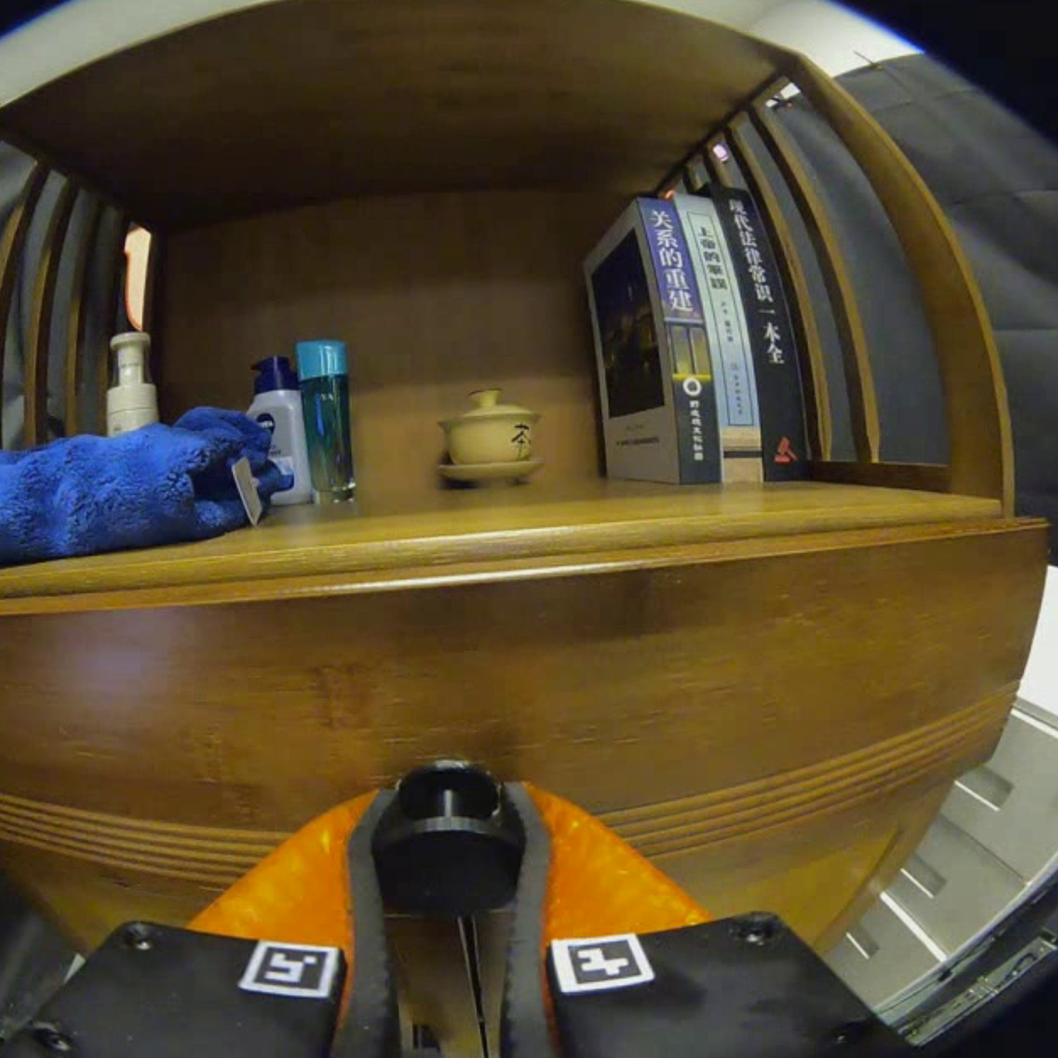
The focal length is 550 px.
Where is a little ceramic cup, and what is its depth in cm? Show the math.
Position in the image: (494, 433)
Edges: (441, 426), (533, 426)
Size in pixels = 533 - 441 = 92 px
Real size ≈ 7.7 cm
Distance = focal length · real size / size in pixels = 550 · 7.7 / 92 = 46.0 cm
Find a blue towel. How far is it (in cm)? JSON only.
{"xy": [80, 496], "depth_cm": 20.4}
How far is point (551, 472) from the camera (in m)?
0.54
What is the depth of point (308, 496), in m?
0.44
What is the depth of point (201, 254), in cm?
48.3
